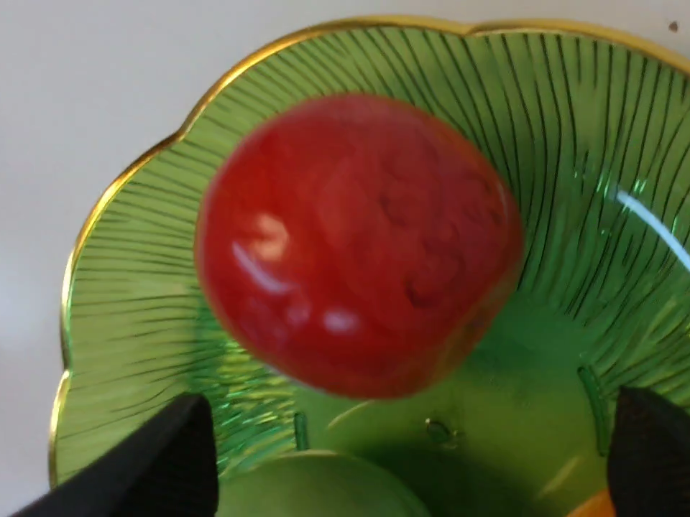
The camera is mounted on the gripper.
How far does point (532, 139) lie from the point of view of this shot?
7.0 in
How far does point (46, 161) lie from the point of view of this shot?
9.6 in
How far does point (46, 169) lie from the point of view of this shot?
9.6 in
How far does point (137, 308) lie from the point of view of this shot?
8.5 in
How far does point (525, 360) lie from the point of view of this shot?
7.5 in
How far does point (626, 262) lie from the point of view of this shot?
6.9 in
